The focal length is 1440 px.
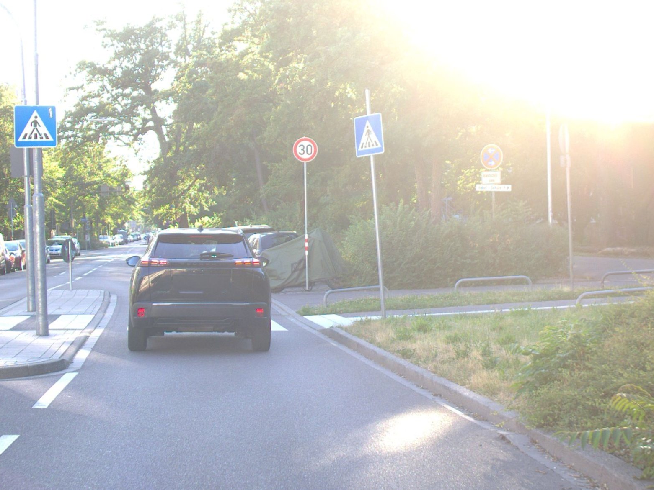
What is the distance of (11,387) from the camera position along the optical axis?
12936 mm

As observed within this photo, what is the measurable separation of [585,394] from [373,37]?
2487 centimetres

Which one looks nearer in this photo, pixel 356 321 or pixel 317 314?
pixel 356 321

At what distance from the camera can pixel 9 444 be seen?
9740mm

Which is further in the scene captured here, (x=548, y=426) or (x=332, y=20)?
(x=332, y=20)

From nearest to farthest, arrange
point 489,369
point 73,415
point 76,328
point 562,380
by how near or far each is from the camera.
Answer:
point 562,380
point 73,415
point 489,369
point 76,328

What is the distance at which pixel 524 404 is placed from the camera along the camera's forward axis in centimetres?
1115

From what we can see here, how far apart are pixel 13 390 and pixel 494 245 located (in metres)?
22.9

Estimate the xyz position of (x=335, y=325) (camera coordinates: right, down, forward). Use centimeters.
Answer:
(14, 127, 2280)

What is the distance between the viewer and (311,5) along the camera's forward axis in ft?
116

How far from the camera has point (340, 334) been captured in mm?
20554

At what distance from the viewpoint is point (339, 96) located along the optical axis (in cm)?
4141

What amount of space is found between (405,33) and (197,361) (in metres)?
19.4

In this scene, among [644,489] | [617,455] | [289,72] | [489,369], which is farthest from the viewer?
[289,72]

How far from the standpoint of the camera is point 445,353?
15514mm

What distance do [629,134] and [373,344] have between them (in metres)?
52.5

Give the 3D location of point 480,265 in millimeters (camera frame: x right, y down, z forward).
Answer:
(3674, 477, 34414)

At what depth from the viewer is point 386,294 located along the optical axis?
2793 centimetres

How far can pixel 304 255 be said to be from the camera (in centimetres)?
3531

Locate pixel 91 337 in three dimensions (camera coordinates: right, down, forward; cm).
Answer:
(-321, 126, 1957)

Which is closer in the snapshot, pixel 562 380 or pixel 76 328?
pixel 562 380

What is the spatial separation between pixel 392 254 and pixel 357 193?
10.0 m

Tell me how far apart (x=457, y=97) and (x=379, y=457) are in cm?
2581
